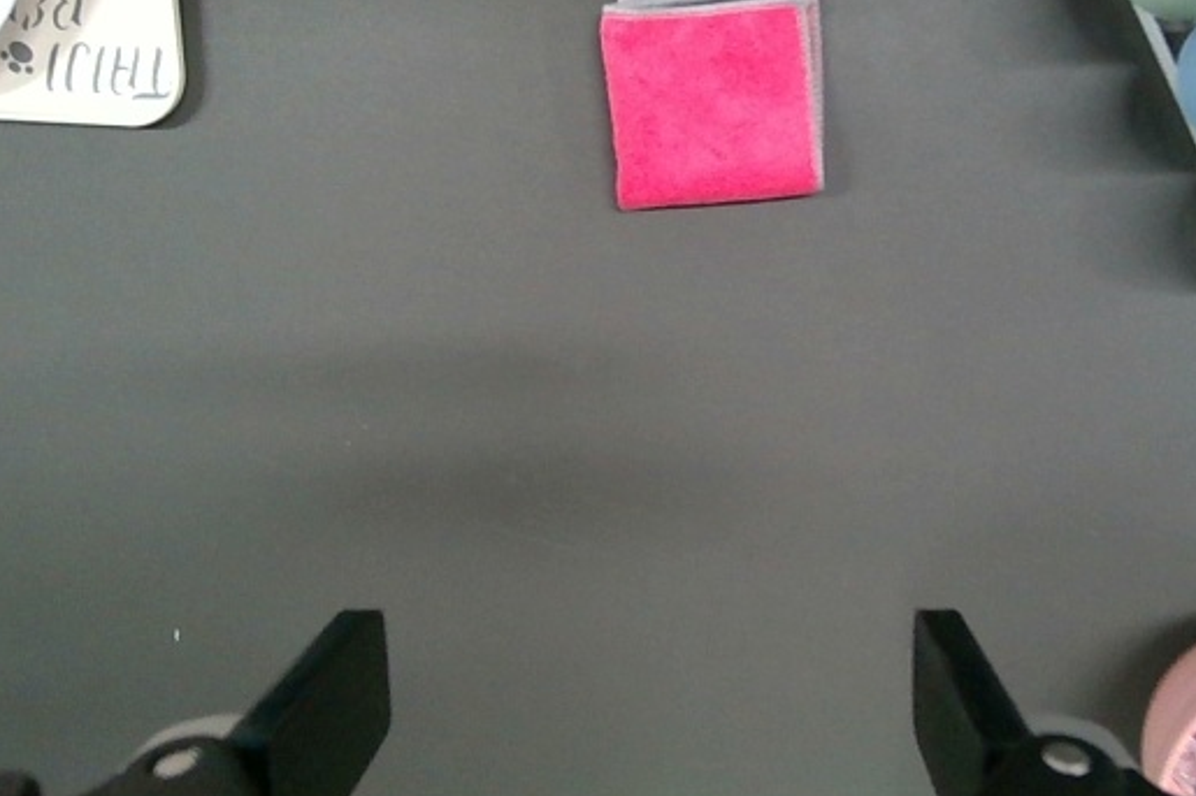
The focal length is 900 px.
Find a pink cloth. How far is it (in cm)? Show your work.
Location: (714, 70)
Edge pixels: (608, 103), (819, 87)
Apparent size = √((819 − 608)² + (103 − 87)²) = 212 px
True size ≈ 12.1 cm
Distance = focal length × true size ÷ apparent size = 900 × 12.1 ÷ 212 = 51.4 cm
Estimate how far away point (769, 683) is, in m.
0.62
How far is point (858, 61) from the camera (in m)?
0.52
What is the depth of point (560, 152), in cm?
54.3
